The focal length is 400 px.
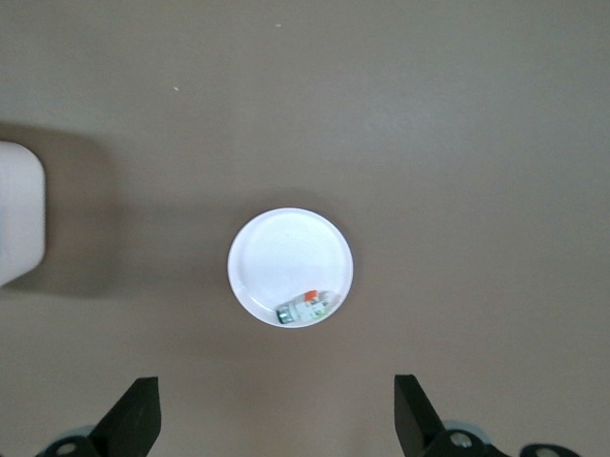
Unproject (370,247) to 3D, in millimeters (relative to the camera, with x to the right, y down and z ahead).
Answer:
(97, 28, 600)

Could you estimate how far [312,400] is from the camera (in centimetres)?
64.7

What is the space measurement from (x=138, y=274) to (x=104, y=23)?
36.5 cm

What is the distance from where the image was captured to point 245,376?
25.30 inches

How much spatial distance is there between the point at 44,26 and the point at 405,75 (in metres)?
0.508

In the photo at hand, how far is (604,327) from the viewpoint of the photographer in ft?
1.999

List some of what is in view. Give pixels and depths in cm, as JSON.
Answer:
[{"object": "pink plate", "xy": [280, 251], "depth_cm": 60.3}, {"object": "box", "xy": [2, 216], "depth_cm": 49.4}]

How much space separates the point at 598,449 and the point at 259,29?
84.3 cm

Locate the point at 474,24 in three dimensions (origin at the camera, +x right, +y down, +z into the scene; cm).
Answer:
(22.8, -27.6, 54.1)

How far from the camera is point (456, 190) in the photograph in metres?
0.581

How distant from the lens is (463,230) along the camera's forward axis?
59.0cm

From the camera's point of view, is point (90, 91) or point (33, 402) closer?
point (90, 91)

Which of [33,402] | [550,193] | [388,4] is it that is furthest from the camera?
[33,402]

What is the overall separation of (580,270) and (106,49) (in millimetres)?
763

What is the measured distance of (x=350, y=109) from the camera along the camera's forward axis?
56.6 cm

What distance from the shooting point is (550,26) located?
1.768 feet

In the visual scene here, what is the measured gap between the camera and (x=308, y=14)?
54.6 cm

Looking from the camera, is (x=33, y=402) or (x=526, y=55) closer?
(x=526, y=55)
